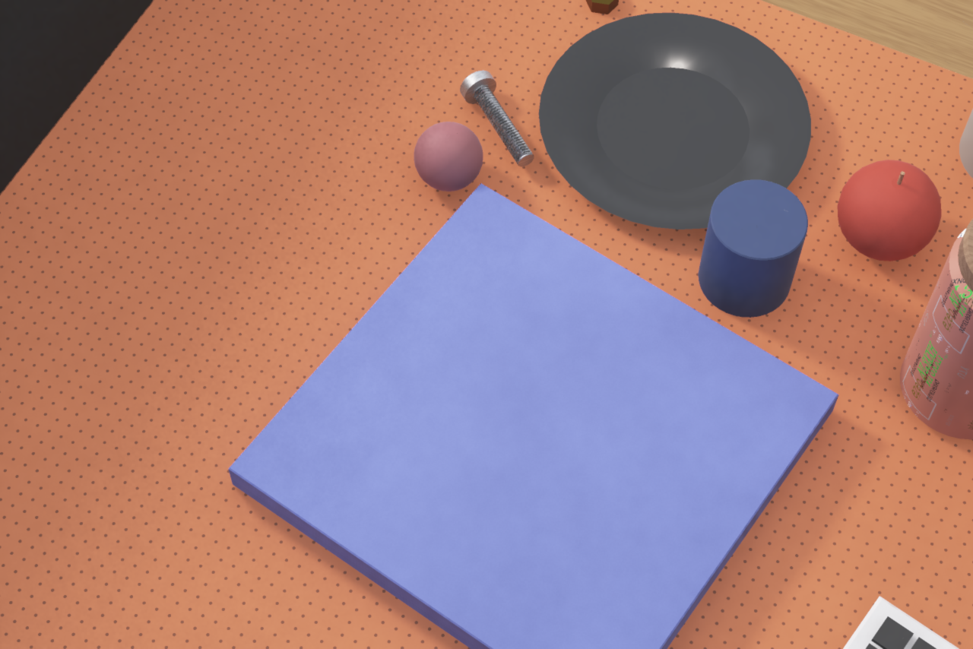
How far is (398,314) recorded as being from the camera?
3.307 feet

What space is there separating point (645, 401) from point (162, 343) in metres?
0.287

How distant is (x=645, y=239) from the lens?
41.82 inches

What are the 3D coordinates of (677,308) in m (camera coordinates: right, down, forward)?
(0.112, -0.010, 1.011)

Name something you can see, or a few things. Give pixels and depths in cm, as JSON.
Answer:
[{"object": "plate", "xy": [671, 117], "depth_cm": 110.5}, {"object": "cylinder", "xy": [752, 248], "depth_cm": 98.2}]

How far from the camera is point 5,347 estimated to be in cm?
102.0

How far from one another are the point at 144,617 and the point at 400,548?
144 millimetres

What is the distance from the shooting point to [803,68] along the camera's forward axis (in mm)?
1132

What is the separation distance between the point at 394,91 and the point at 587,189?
5.93 inches

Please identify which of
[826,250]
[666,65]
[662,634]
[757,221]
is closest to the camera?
[662,634]

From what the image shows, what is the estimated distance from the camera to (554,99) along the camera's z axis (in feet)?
3.610

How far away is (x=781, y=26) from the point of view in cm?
115.0

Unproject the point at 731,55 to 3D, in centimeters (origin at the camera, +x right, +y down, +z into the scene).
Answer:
(15.9, -17.5, 112.3)

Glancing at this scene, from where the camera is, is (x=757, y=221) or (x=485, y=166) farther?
(x=485, y=166)

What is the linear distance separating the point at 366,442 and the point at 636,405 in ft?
0.505

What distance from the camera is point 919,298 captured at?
3.417ft

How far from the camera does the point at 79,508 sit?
96.7 centimetres

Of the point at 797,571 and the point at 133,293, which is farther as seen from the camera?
the point at 133,293
